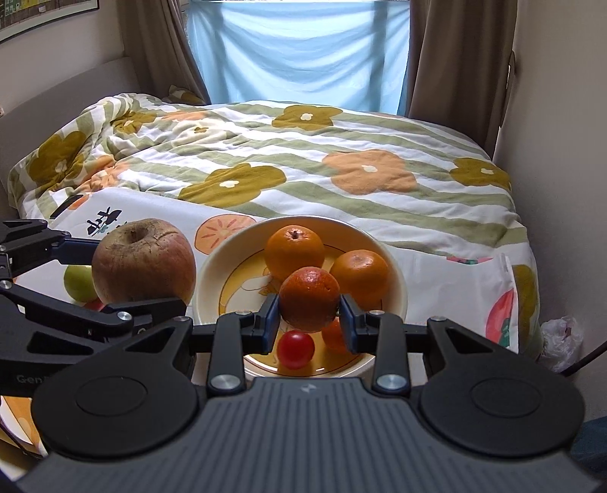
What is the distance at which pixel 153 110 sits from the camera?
122.3 centimetres

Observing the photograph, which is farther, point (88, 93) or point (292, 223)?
point (88, 93)

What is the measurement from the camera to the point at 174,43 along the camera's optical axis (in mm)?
1283

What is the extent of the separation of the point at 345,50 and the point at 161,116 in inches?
39.45

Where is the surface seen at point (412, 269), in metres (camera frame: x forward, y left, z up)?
(0.310, -0.122, -0.043)

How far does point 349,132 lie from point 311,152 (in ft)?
0.701

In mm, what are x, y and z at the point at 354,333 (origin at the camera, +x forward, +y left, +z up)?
(98, -17, -37)

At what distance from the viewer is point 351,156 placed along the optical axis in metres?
0.878

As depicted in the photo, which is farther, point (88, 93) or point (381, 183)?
point (88, 93)

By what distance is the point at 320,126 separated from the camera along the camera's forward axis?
3.456 feet

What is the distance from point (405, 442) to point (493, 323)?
0.269 m

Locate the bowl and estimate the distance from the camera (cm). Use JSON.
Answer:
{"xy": [213, 265], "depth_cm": 27.7}

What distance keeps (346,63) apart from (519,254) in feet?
4.182

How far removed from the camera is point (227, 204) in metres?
0.682

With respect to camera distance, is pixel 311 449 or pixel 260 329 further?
pixel 260 329

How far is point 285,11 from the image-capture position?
1173 millimetres

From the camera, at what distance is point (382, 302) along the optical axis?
0.257m

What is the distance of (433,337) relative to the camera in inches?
3.09
